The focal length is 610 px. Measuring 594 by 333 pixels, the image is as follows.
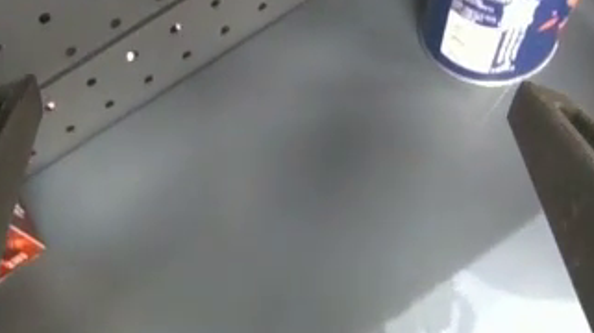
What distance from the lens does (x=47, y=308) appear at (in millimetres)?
264

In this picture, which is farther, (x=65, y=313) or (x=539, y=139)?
(x=65, y=313)

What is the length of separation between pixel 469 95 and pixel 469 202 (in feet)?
0.185

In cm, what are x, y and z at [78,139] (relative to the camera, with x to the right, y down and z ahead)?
(-11.3, -1.4, 30.2)

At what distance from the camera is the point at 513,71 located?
0.968 ft

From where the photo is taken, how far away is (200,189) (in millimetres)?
287

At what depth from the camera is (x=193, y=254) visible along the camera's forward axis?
274 mm

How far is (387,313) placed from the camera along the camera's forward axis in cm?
26.1

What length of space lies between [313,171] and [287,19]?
0.299ft

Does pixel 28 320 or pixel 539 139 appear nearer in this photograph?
pixel 539 139

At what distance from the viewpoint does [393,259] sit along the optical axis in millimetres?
270

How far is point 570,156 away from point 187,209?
200 mm

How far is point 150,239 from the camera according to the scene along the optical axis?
0.909 ft

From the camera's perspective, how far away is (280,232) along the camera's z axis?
27.7 centimetres

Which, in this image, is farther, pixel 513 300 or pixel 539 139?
pixel 513 300

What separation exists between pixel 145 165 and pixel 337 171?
0.308 ft

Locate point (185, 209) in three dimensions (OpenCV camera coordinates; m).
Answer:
(-0.053, 0.020, 0.283)

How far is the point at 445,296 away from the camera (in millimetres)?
263

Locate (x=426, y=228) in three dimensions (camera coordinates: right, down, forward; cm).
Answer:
(5.6, 2.7, 27.6)

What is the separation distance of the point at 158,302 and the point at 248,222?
0.177 ft

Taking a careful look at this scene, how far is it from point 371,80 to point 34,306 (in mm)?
194
